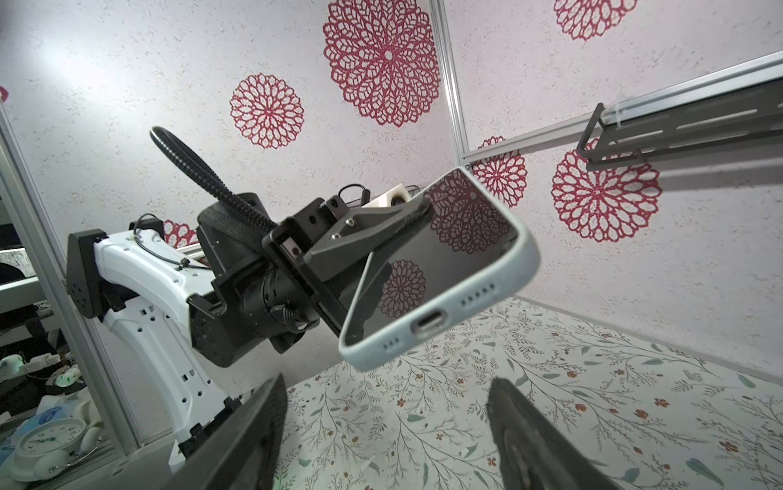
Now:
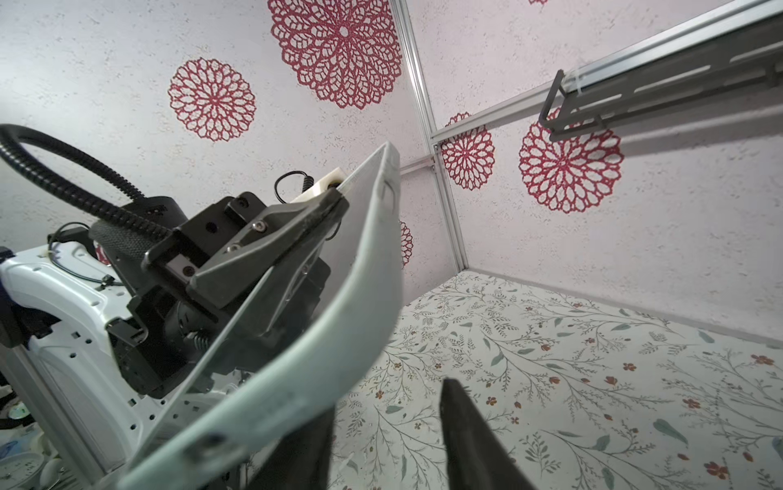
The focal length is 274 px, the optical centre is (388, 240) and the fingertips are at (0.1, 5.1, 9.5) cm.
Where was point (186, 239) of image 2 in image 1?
[297, 226]
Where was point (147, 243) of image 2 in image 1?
[248, 229]
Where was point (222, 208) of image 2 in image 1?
[318, 205]
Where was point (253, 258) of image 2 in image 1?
[359, 244]
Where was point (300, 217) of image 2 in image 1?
[399, 216]
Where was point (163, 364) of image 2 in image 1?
[238, 334]
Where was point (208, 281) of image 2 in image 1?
[320, 259]
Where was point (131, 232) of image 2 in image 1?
[238, 219]
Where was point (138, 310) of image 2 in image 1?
[221, 286]
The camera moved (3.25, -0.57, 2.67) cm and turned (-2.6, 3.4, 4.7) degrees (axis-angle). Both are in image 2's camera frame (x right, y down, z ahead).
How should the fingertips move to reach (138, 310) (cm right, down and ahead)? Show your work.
Match in image 1: (221, 286)
Lens distortion: small
Corrected for the turn = (221, 286) rotated by (2.6, -3.4, -4.7) degrees = (203, 289)
Shift in x = 203 - 138 = 65 px
Pixels from centre = 203 - 388 = -185 px
Depth = (focal length * move right - pixels from centre * move ahead) / shift = (274 * 3.25 - (-185) * 2.67) / 65 = (890.5 - (-493.95)) / 65 = 1384.45 / 65 = 21.3 cm
Right of the camera: about -19.5 cm
Down from the camera: about 5.1 cm
From the fingertips = (right, down, depth) - fingertips = (-19.5, 5.1, 21.3) - (0.1, 5.1, 9.5) = (-19.6, 0.0, 11.8) cm
Would closing now pinch that exact spot? no
